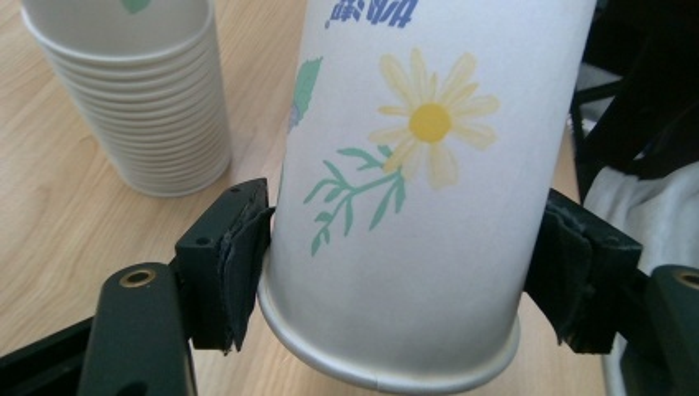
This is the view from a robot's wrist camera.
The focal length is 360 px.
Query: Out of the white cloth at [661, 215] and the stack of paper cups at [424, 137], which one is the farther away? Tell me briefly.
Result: The white cloth lies farther out.
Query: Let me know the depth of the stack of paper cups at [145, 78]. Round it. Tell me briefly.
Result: 15 cm from the camera.
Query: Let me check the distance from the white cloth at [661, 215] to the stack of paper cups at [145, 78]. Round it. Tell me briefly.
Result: Somewhere around 34 cm.
